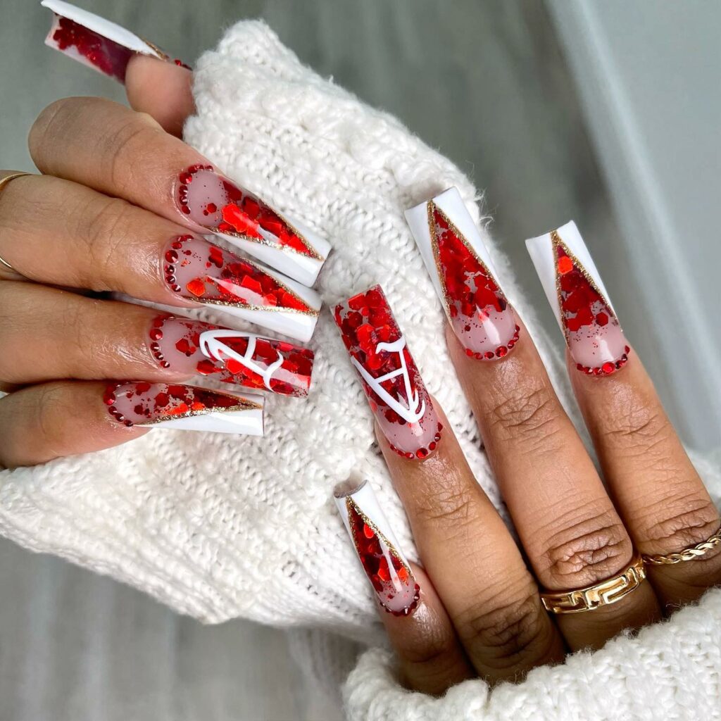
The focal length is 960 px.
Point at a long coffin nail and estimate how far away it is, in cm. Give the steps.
Pixel: (388, 373)
Edge pixels: (355, 296), (424, 457)
Apparent size = sqrt((424 - 355)**2 + (457 - 296)**2) = 175 px
True size ~ 3.1 cm
Depth = focal length * true size / apparent size = 960 * 3.1 / 175 = 17.0 cm
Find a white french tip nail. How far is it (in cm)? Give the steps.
Pixel: (462, 275)
Edge pixels: (431, 199), (499, 358)
Apparent size = sqrt((499 - 431)**2 + (358 - 199)**2) = 173 px
True size ~ 3.1 cm
Depth = focal length * true size / apparent size = 960 * 3.1 / 173 = 17.2 cm
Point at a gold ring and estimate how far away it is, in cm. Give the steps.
Pixel: (597, 591)
Edge pixels: (546, 610), (645, 572)
Apparent size = sqrt((645 - 546)**2 + (610 - 572)**2) = 106 px
True size ~ 1.9 cm
Depth = focal length * true size / apparent size = 960 * 1.9 / 106 = 17.2 cm
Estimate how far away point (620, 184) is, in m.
0.209
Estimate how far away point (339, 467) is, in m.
0.170
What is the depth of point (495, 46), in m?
0.222
